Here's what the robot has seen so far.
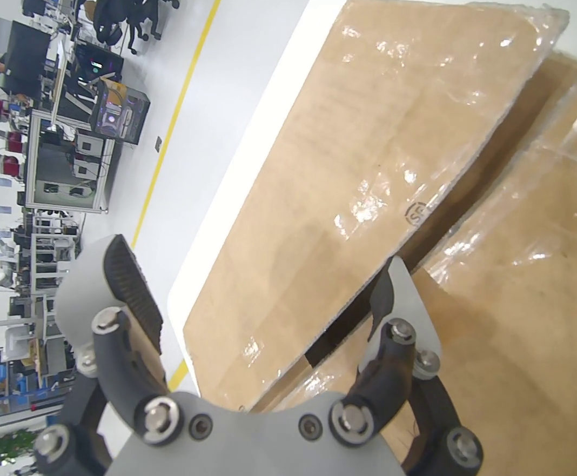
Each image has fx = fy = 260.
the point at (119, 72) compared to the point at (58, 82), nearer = The point at (58, 82)
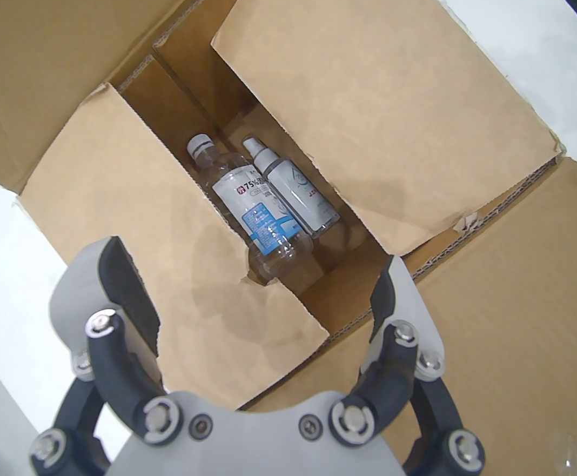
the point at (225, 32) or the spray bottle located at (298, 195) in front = The point at (225, 32)
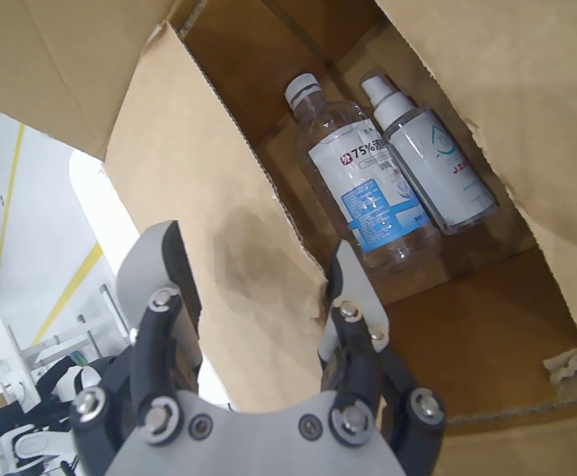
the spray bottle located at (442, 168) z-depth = 0.19 m
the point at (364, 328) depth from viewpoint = 0.09 m
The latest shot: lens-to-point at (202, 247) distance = 0.15 m
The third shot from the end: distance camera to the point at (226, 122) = 1.52 m
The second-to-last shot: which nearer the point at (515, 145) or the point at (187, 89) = The point at (515, 145)
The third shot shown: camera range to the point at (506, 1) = 0.09 m
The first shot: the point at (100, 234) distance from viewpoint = 3.19 m
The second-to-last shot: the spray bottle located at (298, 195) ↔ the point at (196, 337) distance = 0.18 m
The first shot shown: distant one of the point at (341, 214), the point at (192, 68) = The point at (192, 68)
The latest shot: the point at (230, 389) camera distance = 0.17 m
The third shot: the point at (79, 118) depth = 0.15 m
